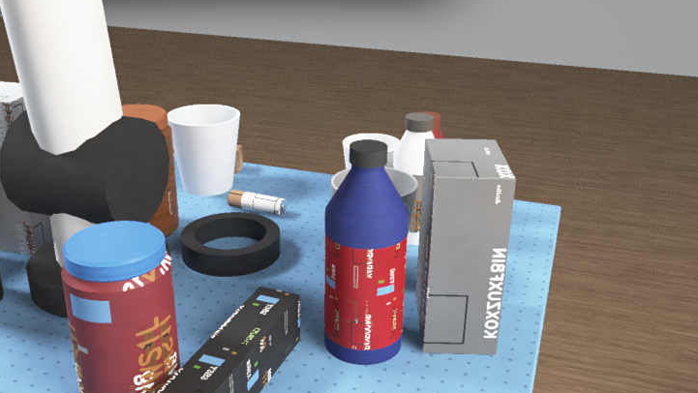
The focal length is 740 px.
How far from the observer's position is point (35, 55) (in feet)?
1.947

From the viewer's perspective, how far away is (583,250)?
256.8 centimetres

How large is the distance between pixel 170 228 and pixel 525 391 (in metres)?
0.427

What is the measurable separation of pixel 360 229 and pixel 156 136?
0.234 m

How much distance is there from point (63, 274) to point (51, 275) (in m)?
0.179

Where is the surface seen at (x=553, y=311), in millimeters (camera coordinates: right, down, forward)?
(605, 339, 2205)

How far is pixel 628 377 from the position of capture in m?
1.917

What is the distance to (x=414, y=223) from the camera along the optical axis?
815 millimetres

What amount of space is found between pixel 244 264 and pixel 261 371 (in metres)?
0.186

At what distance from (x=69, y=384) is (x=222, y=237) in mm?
274

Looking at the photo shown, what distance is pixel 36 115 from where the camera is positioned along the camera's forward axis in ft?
2.053

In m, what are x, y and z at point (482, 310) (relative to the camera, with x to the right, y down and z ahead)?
(0.111, 0.095, 0.621)

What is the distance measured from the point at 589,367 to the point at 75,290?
170.8 cm

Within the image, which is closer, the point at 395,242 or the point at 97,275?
the point at 97,275

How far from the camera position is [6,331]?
2.162 feet

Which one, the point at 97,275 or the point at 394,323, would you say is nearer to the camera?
the point at 97,275

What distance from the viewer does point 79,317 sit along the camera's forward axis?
1.683ft

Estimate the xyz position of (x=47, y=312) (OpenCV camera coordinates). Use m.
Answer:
(-0.275, 0.106, 0.681)

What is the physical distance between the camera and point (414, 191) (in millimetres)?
720

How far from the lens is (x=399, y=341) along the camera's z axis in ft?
2.090
